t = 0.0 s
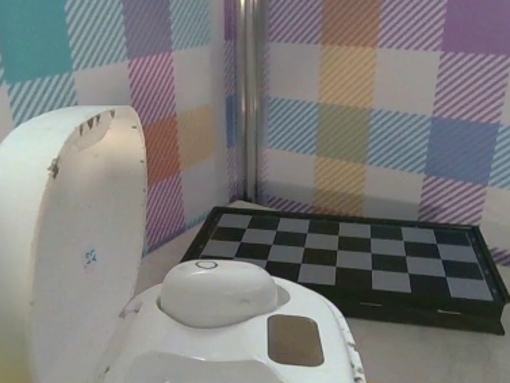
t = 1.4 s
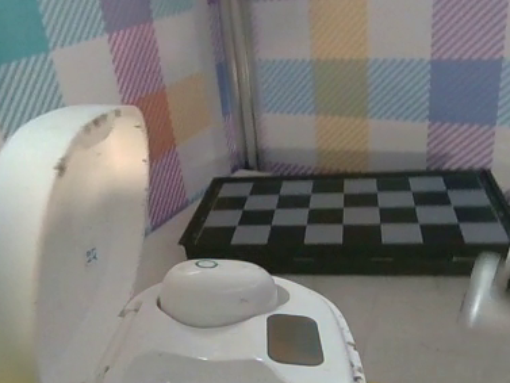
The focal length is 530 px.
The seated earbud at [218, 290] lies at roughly 0.084 metres from the camera.
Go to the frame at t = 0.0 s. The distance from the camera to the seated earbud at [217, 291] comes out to 0.085 metres.
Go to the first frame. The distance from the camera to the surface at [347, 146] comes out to 0.852 metres.
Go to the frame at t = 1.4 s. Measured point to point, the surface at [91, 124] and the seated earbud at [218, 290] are 0.033 metres apart.
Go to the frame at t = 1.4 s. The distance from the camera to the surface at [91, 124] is 0.069 metres.
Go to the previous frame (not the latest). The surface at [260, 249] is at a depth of 0.650 metres.
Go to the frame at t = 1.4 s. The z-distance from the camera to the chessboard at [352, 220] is 0.597 metres.
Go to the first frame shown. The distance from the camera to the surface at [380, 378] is 0.499 metres.
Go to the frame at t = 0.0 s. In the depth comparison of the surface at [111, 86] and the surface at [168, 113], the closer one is the surface at [111, 86].
